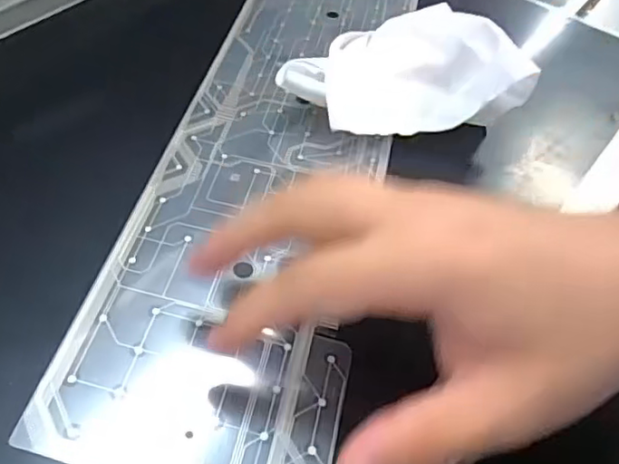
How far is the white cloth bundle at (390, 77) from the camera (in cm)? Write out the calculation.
Edges: (284, 92), (503, 30)
True span: about 11.9 cm
Span in the image = sqrt((503 - 284)^2 + (92 - 30)^2) = 228 px
Focal length: about 600 px
Distance from the camera = focal length * true span / span in the image = 600 * 11.9 / 228 = 31.3 cm
